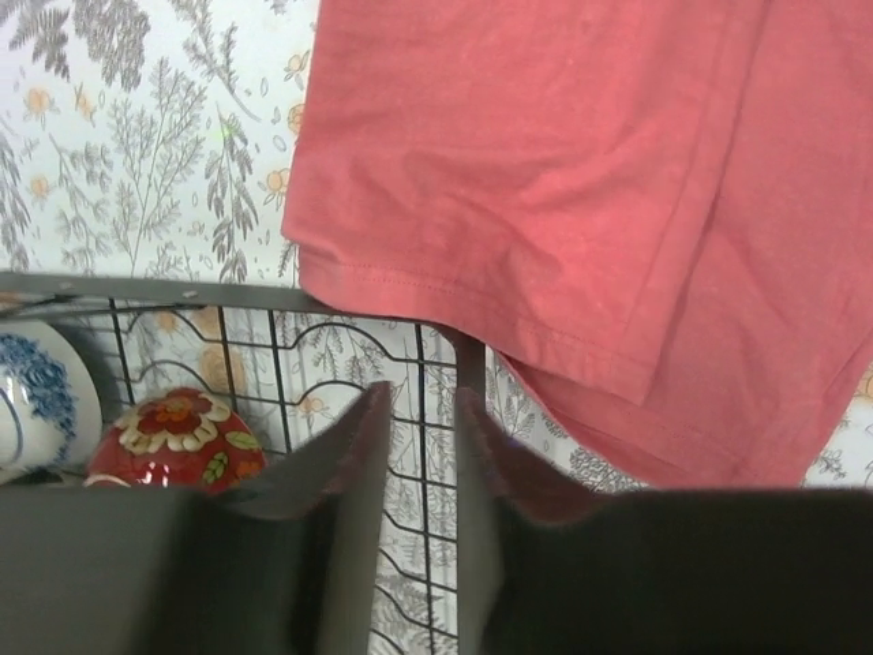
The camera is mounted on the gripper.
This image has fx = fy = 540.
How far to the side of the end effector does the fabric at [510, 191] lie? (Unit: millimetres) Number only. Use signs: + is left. -42
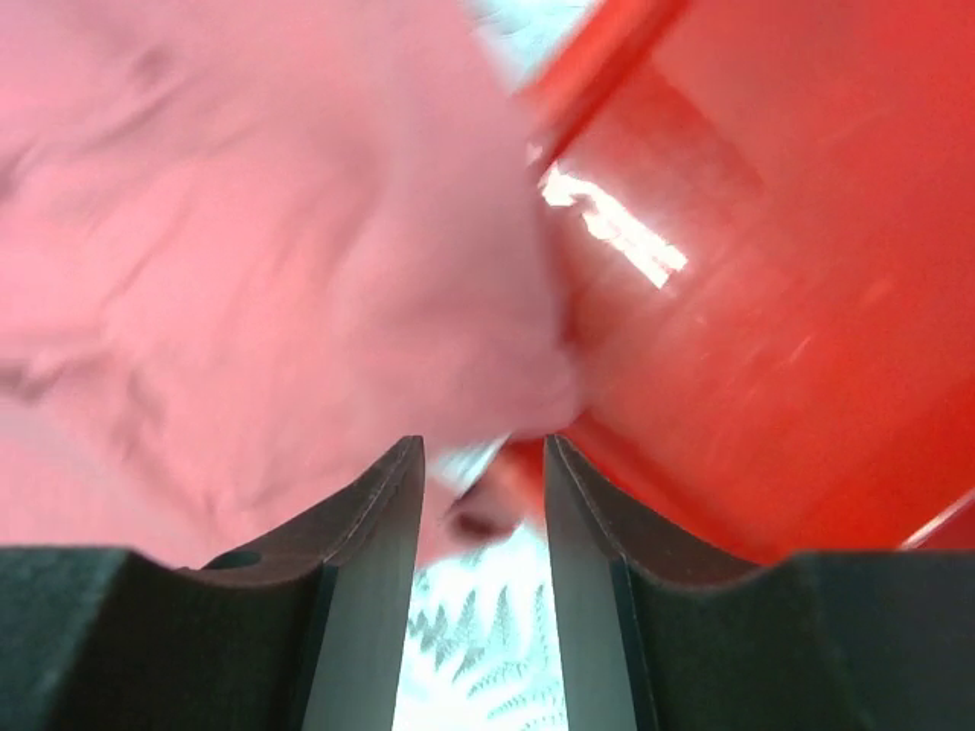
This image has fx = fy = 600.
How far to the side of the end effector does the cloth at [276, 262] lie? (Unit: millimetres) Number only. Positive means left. 101
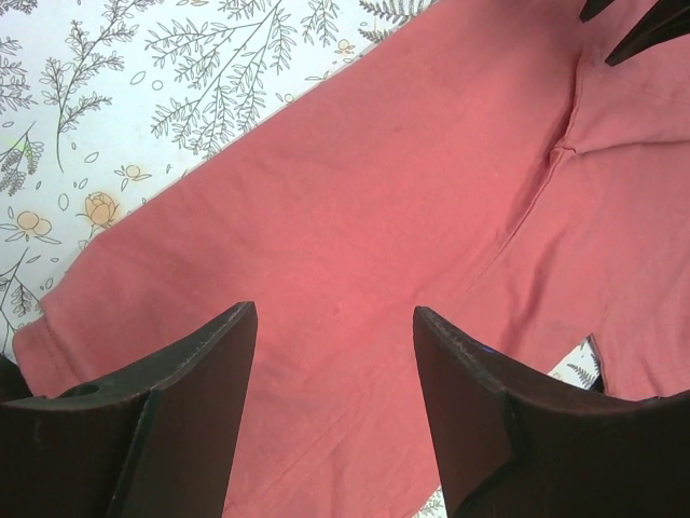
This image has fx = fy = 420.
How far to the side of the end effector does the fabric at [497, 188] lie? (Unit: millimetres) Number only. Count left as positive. -128
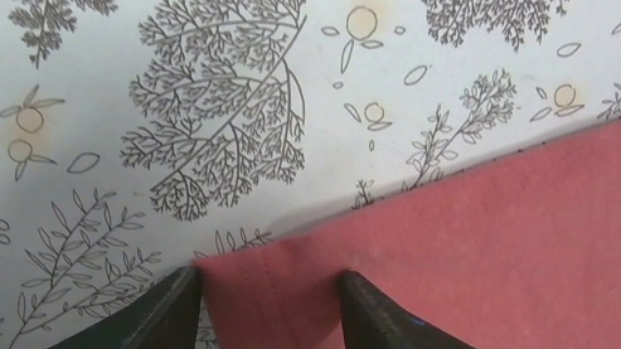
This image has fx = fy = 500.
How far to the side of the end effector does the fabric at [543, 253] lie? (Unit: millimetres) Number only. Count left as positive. -93
